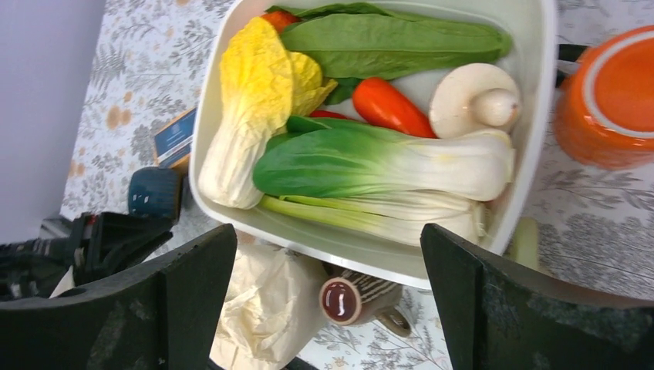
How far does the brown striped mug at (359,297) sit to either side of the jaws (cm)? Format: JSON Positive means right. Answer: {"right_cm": 2.6}
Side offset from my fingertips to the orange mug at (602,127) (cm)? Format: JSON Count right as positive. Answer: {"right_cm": 18.2}
